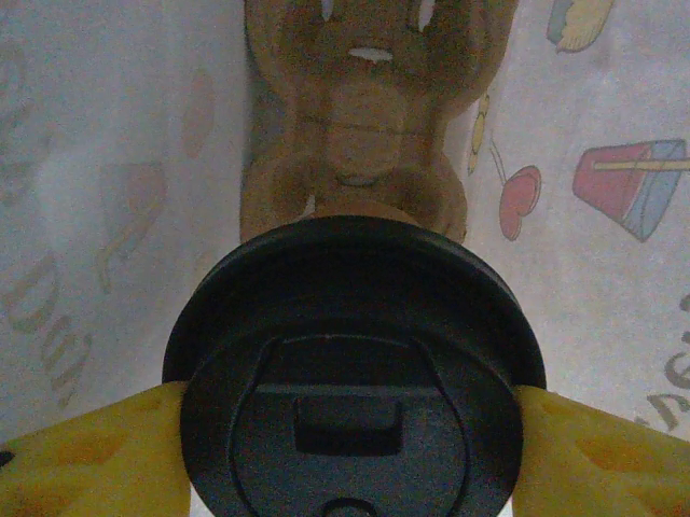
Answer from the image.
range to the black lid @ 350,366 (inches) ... 3
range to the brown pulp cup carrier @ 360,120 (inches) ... 7
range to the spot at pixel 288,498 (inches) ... 3
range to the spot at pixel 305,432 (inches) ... 3
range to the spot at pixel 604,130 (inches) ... 5
